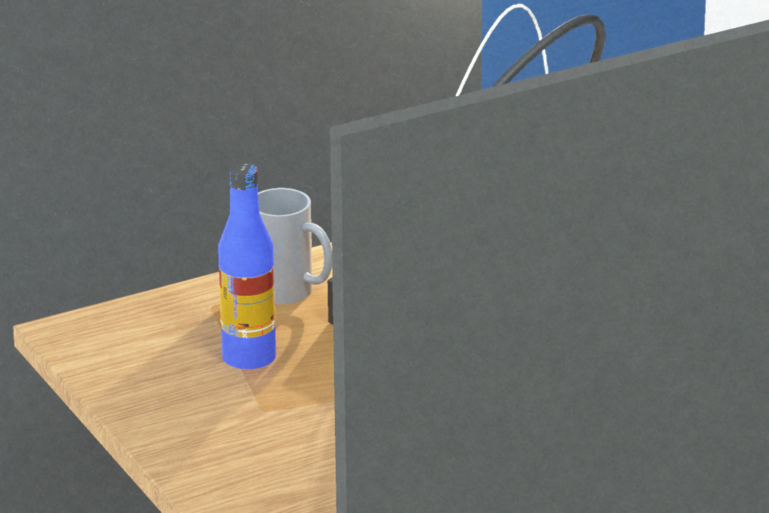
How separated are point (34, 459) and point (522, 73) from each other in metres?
1.196

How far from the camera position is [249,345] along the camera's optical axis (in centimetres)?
350.3

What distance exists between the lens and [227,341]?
3513mm

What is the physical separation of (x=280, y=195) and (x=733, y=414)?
792 millimetres

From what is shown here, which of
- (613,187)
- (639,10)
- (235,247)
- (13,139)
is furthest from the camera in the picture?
(639,10)

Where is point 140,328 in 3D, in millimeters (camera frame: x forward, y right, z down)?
(3599, -275, 81)

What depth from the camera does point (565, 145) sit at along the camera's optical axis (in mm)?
2798

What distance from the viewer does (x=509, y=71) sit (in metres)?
3.569

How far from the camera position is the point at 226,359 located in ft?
11.569

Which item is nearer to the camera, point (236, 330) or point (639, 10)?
point (236, 330)

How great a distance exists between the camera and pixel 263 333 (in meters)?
3.502

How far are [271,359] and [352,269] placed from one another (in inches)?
31.40

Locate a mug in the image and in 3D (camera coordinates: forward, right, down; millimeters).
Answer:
[292,243], at (3610, -104, -15)

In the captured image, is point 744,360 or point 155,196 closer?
point 744,360

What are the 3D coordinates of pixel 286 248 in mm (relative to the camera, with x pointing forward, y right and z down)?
(3611, -111, -9)

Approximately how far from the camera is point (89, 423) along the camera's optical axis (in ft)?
11.333

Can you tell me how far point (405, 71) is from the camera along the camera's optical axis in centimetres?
399.0

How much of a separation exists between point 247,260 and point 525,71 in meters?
1.447
